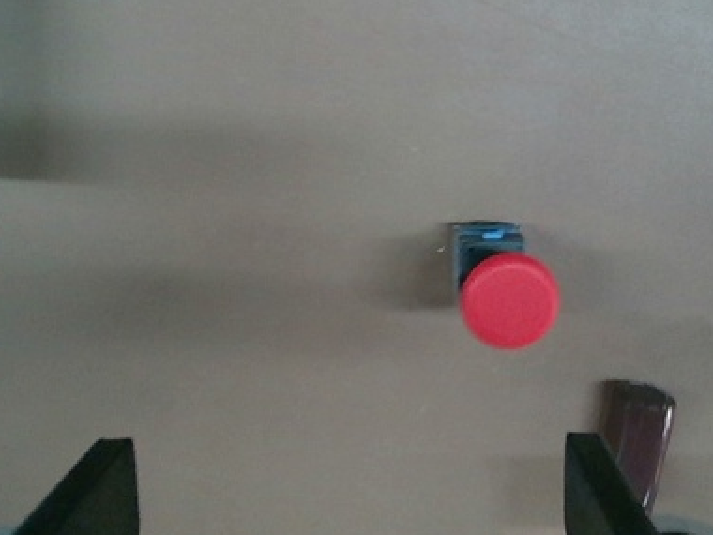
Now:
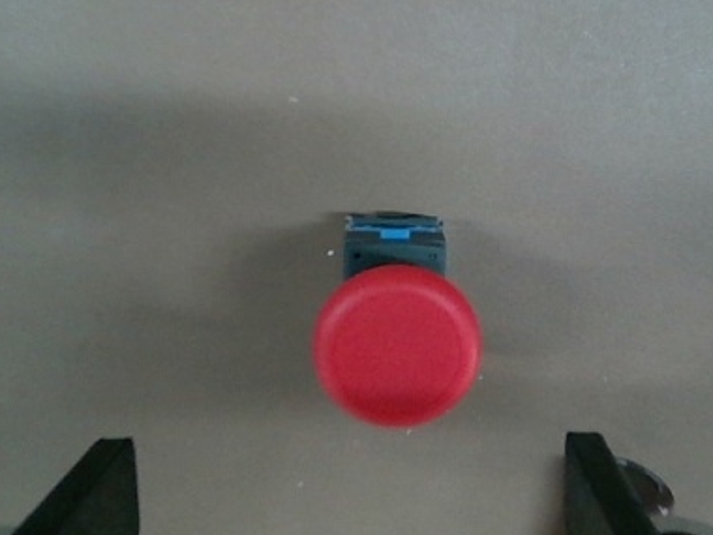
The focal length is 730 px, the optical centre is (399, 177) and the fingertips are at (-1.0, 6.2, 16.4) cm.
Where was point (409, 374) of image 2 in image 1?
[520, 321]
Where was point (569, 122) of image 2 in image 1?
[597, 156]
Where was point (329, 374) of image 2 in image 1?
[472, 320]
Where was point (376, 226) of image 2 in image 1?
[477, 230]
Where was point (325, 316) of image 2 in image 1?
[465, 288]
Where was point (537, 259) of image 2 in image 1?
[580, 248]
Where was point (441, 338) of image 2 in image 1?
[537, 297]
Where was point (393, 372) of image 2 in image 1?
[509, 318]
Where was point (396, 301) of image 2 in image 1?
[509, 276]
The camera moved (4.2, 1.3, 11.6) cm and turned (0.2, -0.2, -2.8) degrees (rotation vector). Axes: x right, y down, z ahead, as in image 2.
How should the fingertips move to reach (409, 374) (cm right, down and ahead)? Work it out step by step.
In image 1: (520, 321)
Lens distortion: small
Corrected for the turn = (520, 321) rotated by (-0.2, 0.2, 2.8) degrees = (515, 330)
Shift in x = 515 - 409 = 106 px
Pixels from centre = 515 - 399 = 116 px
Depth = (focal length * move right - pixels from centre * move ahead) / shift = (730 * 4.2 - 116 * 11.6) / 106 = (3066 - 1345.6) / 106 = 1720.4 / 106 = 16.2 cm
Right of the camera = (x - centre x) * depth / focal length = (409 - 399) * 16.2 / 730 = 0.2 cm
Down from the camera = (y - centre y) * depth / focal length = (374 - 177) * 16.2 / 730 = 4.4 cm
From the fingertips = (right, down, depth) - fingertips = (0.2, 4.4, 16.2) - (-1.0, 6.2, 16.4) = (1.2, -1.8, -0.2) cm
Would the fingertips close on that exact spot? no
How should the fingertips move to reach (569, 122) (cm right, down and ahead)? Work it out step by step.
In image 1: (597, 156)
Lens distortion: small
Corrected for the turn = (597, 156) rotated by (-0.2, 0.2, 2.8) degrees = (600, 168)
Shift in y = 168 - 122 = 46 px
Pixels from centre = 168 - 177 = -9 px
Depth = (focal length * move down - pixels from centre * move ahead) / shift = (730 * 1.3 - (-9) * 11.6) / 46 = (949 - (-104.4)) / 46 = 1053.4 / 46 = 22.9 cm
Right of the camera = (x - centre x) * depth / focal length = (569 - 399) * 22.9 / 730 = 5.3 cm
Down from the camera = (y - centre y) * depth / focal length = (122 - 177) * 22.9 / 730 = -1.7 cm
From the fingertips = (right, down, depth) - fingertips = (5.3, -1.7, 22.9) - (-1.0, 6.2, 16.4) = (6.3, -7.9, 6.5) cm
Would the fingertips close on that exact spot? no
